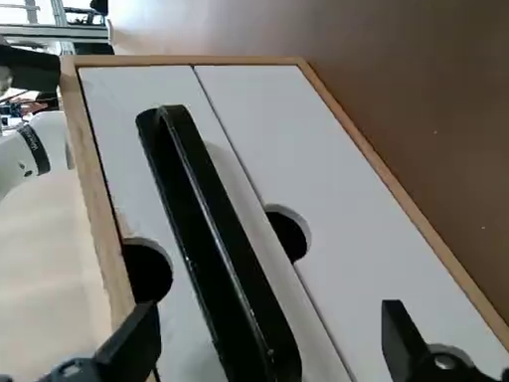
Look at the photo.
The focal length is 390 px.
Please check if the fingers are aligned to the black handle at pixel [254, 340] within 3 cm. Answer yes or no.
yes

